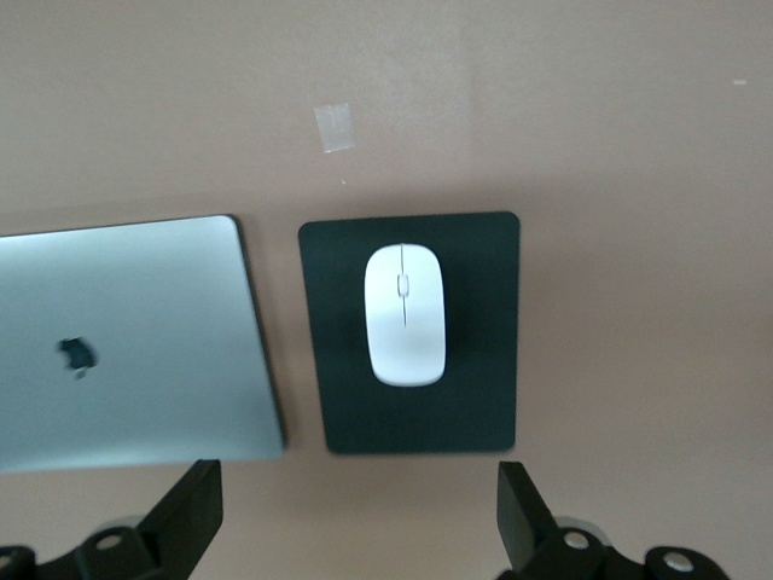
[request] offset fingertips→the mouse, gripper frame, all three axes
[cm]
[reply] Right: 2.0 cm, up: 5.9 cm and forward: 19.0 cm
[request] Which direction, left or right, aligns the end effector with the silver laptop?
[reply] Left
[request] Would a 11 cm advance of the TCP along its approach vector fall short of the silver laptop?
[reply] Yes
